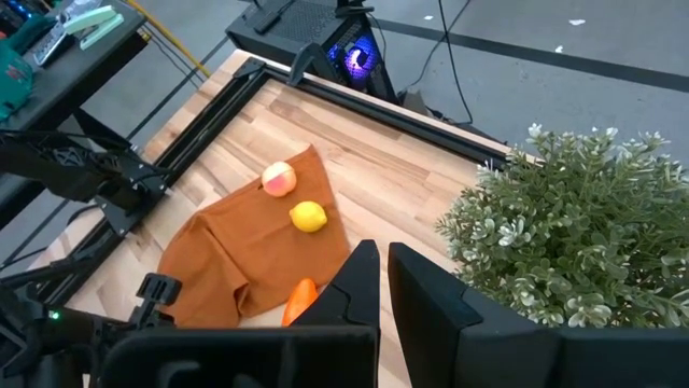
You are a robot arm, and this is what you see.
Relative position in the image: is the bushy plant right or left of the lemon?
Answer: right
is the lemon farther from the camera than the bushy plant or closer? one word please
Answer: farther
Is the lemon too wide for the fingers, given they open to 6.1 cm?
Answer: nope
